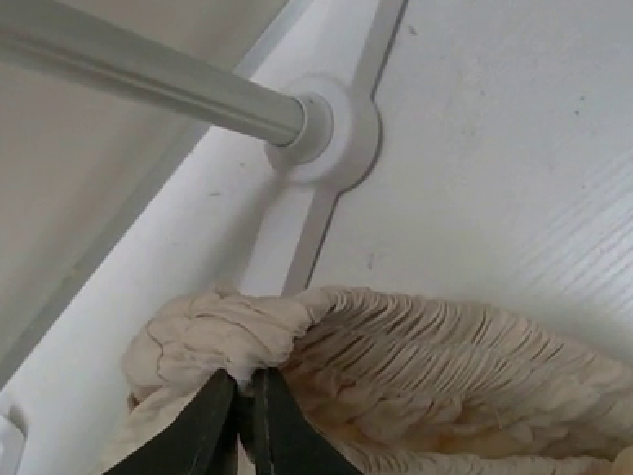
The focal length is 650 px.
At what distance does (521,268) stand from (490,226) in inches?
1.00

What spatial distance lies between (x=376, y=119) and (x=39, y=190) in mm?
209

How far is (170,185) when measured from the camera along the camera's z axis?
42.9 centimetres

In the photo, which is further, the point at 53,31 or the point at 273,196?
the point at 273,196

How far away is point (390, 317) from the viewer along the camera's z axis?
18.2 cm

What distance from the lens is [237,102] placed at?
280mm

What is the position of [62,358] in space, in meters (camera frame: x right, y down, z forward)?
(-0.194, 0.092, 0.473)

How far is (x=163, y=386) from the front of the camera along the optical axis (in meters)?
0.160

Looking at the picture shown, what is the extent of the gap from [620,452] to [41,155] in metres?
0.328

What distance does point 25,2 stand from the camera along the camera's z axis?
194mm

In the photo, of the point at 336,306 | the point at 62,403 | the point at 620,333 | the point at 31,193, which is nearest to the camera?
the point at 336,306

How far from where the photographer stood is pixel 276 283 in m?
0.353

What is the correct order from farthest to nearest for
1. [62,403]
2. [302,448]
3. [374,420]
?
1. [62,403]
2. [374,420]
3. [302,448]

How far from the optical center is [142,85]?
0.779ft

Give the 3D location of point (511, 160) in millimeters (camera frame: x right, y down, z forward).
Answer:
(91, -35, 314)

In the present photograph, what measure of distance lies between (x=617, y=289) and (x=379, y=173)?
0.423 feet

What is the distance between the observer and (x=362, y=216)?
1.155 feet

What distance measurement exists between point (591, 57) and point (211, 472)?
27.7 cm

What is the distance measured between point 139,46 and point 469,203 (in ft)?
0.565

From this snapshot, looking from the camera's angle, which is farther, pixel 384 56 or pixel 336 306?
pixel 384 56

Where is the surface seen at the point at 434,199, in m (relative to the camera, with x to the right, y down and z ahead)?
(0.059, -0.018, 0.332)

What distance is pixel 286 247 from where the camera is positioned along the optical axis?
13.82 inches
